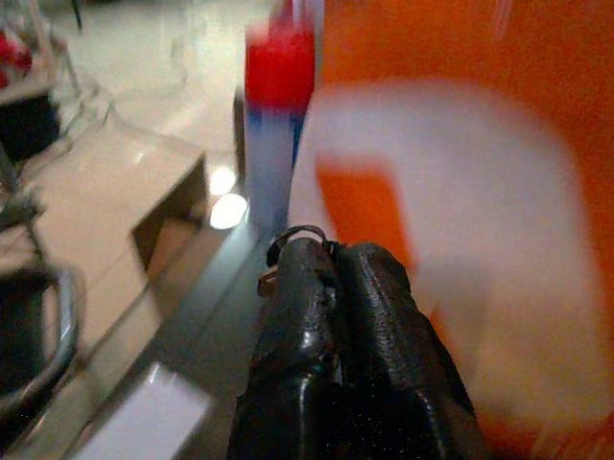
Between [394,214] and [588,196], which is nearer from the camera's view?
[588,196]

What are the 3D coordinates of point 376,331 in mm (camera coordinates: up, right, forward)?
(-17, 11, 63)

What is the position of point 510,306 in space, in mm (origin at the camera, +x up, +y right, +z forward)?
(-32, 82, 155)

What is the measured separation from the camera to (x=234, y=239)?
40.8cm

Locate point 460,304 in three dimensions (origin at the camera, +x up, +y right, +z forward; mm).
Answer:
(-34, 67, 167)

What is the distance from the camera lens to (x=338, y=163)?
7.03 inches

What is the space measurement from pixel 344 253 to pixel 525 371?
14.0 cm

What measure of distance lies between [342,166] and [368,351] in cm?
12.4

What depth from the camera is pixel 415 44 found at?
137mm

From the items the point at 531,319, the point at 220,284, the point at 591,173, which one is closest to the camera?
the point at 591,173

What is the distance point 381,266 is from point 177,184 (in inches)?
34.59

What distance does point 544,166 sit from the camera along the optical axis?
0.13 m

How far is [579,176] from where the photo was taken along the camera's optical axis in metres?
0.12

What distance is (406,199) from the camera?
0.16m

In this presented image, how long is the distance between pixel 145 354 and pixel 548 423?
27.6cm

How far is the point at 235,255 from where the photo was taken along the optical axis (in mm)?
390

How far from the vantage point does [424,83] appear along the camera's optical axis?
0.456 ft

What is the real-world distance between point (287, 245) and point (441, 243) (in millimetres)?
86

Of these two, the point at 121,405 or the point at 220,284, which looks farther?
the point at 220,284

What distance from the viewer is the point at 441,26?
12.9cm

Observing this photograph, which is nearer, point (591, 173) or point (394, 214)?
point (591, 173)

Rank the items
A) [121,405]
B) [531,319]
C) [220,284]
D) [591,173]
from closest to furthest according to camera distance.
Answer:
[591,173], [531,319], [121,405], [220,284]
